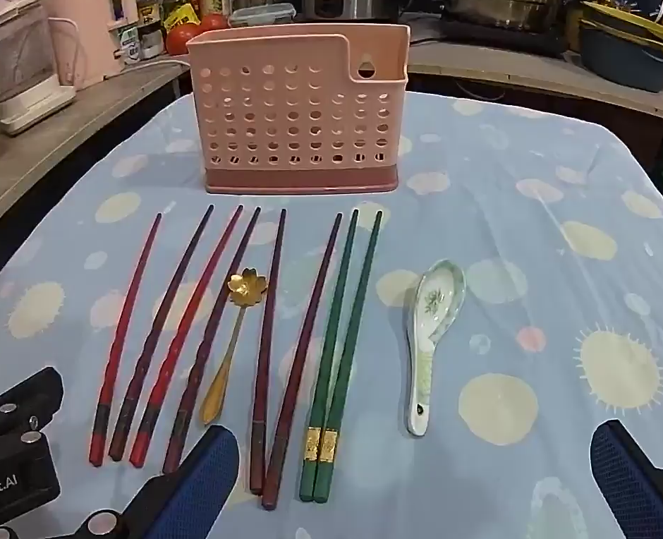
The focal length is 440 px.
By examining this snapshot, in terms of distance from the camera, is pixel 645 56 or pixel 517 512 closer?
pixel 517 512

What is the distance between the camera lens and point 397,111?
354mm

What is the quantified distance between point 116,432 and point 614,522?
285mm

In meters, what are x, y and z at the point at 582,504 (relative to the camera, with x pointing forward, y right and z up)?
(0.175, 0.125, -0.121)

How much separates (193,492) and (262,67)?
320 millimetres

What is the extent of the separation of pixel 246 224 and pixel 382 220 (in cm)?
11.6

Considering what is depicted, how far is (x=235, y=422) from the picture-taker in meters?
0.233

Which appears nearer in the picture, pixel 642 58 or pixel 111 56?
pixel 642 58

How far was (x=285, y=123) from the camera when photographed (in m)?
0.358

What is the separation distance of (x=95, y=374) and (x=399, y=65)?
0.350 meters

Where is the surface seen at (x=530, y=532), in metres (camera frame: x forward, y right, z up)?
(0.169, 0.093, -0.129)

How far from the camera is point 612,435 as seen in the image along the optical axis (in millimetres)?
83

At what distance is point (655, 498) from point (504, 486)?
0.485 ft

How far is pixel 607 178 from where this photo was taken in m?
0.421

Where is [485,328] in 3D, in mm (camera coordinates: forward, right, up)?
(268, 99, -38)

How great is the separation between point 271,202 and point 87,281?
7.05 inches

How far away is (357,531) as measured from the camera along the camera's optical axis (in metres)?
0.182

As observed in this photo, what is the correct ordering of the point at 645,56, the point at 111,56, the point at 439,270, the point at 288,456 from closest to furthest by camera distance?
the point at 288,456
the point at 439,270
the point at 645,56
the point at 111,56

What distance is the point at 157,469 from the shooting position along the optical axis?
0.695ft

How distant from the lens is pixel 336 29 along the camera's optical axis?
0.357 m

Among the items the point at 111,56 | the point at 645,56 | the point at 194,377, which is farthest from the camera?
the point at 111,56

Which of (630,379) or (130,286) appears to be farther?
(130,286)

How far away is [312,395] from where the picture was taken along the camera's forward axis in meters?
0.243
